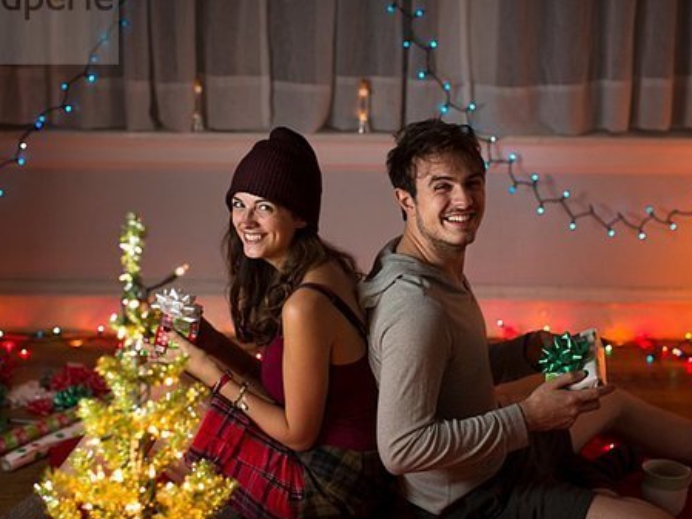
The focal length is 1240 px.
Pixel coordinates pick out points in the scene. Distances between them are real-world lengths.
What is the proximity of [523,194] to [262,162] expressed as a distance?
179 cm

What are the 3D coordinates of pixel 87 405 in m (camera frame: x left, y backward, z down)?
(0.37, -1.77, 0.21)

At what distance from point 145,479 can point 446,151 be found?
0.86m

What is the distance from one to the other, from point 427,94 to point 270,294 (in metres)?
1.64

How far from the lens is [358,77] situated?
13.2 ft

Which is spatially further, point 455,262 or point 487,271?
point 487,271

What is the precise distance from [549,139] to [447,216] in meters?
1.79

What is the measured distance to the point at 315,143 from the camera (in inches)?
158

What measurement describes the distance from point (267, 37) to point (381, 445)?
6.78 ft

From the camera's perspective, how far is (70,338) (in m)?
4.10

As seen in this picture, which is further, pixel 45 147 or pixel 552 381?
pixel 45 147

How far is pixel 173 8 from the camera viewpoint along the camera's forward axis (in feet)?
12.9

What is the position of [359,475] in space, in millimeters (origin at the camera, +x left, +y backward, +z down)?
(-27, -2430, 421)

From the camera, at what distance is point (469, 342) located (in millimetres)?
2336

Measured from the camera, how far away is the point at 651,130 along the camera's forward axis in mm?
4049

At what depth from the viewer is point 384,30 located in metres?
3.97

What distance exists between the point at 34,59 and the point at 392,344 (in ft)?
7.16

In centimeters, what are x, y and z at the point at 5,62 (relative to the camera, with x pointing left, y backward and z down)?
(108, -395, -63)

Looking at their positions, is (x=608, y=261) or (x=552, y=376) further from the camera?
(x=608, y=261)

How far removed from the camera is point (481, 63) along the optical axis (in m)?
3.99

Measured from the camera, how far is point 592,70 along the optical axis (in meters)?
4.01
